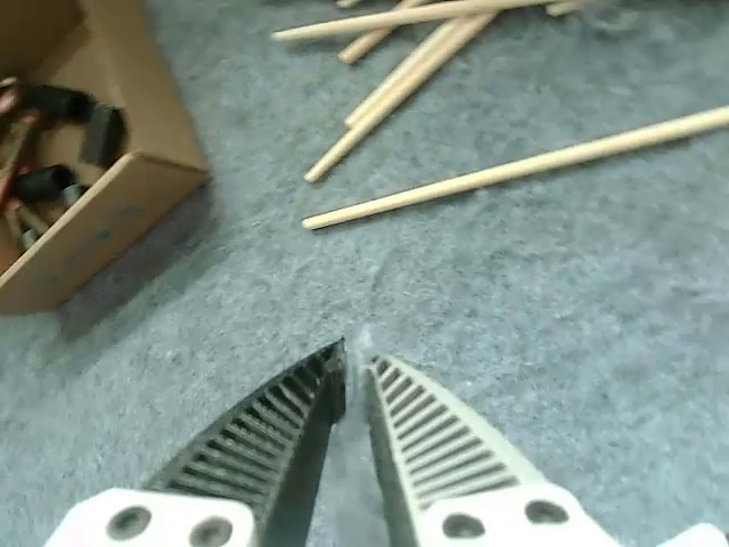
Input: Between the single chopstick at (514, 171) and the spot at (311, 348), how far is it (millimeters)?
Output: I'd say 122mm.
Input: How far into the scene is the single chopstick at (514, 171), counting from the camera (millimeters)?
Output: The camera is 205mm from the single chopstick at (514, 171).
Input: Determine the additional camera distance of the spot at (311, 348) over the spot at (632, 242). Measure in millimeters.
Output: 57mm.
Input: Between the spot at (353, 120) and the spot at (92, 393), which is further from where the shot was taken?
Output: The spot at (92, 393) is the more distant one.
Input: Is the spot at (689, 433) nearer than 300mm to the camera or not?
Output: yes
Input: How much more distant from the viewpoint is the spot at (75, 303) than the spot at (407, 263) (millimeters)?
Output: The spot at (75, 303) sits 89mm further back.
